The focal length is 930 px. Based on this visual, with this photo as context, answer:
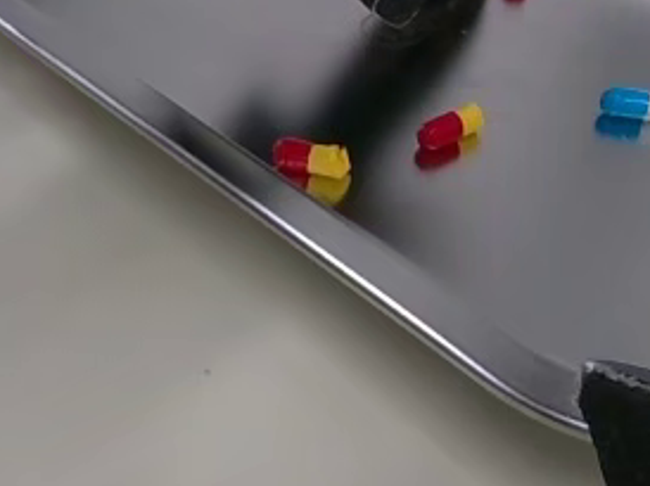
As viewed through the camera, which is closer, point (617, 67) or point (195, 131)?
point (195, 131)

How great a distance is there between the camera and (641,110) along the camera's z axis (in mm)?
249

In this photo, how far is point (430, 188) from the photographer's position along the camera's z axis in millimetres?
237

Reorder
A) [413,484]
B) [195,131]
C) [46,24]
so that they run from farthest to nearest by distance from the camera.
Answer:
[46,24] > [195,131] > [413,484]

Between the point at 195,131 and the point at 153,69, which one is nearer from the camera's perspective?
the point at 195,131

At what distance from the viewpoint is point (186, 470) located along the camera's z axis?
0.183 metres

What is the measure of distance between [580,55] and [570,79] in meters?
0.011

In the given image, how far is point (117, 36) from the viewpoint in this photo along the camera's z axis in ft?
0.946

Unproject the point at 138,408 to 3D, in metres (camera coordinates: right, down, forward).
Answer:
(-0.040, 0.036, 0.193)

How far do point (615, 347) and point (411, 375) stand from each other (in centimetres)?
4.3

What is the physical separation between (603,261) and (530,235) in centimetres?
1.7

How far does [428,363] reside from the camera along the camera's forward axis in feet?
0.656

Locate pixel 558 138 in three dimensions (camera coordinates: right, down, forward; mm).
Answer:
(59, -26, 249)

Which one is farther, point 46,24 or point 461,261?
point 46,24

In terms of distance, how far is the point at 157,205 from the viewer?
0.237m

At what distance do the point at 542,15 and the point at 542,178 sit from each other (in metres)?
0.072

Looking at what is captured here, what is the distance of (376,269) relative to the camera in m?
0.187

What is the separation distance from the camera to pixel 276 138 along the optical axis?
0.824 feet

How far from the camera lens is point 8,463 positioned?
0.184m

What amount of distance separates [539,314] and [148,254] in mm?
92

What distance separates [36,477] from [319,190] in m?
0.100

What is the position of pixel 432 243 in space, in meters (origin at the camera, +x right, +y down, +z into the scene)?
(0.025, 0.000, 0.224)

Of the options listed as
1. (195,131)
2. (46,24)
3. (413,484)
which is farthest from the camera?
(46,24)
